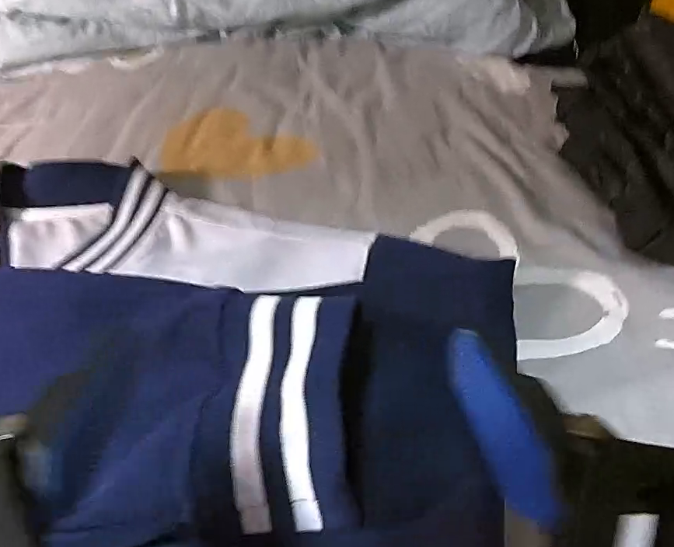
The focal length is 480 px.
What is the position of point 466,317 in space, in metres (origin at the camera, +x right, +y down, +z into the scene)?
(0.065, 0.023, 0.236)

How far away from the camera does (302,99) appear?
0.443 metres

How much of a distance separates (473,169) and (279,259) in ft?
0.555

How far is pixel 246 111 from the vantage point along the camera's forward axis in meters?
0.427

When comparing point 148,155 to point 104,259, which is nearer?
point 104,259

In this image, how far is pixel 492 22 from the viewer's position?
0.489 metres

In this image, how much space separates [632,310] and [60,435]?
0.914ft

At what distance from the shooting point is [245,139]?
1.292ft

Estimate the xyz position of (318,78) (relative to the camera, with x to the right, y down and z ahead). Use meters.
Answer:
(-0.018, -0.206, 0.476)

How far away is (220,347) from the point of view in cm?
22.0

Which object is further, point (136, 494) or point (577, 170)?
point (577, 170)

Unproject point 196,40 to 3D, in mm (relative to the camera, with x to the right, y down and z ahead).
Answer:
(-179, -296, 539)

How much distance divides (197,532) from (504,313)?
0.176 m

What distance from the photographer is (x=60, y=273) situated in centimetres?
25.5

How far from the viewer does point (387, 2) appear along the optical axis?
50.7cm

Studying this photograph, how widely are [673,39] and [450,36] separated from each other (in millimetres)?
326

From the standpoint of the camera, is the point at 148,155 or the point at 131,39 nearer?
the point at 148,155

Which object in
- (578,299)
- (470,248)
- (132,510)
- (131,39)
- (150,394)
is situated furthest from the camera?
(131,39)

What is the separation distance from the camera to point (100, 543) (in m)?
0.152

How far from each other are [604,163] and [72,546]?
35.8 centimetres

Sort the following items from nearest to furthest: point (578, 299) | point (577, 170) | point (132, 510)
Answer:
point (132, 510), point (578, 299), point (577, 170)

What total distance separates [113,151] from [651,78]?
0.435 metres

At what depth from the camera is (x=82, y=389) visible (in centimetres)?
8.5
